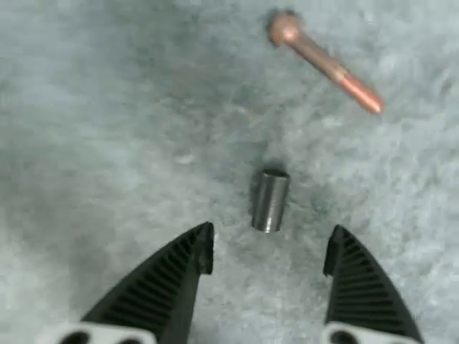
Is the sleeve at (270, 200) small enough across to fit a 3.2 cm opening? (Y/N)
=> Y
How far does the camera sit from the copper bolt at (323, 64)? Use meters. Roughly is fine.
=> 0.17 m
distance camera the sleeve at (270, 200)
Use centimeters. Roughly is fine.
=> 18 cm
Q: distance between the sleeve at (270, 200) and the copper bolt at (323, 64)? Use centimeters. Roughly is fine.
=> 8 cm
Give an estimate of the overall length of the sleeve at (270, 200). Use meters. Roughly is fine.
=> 0.04 m
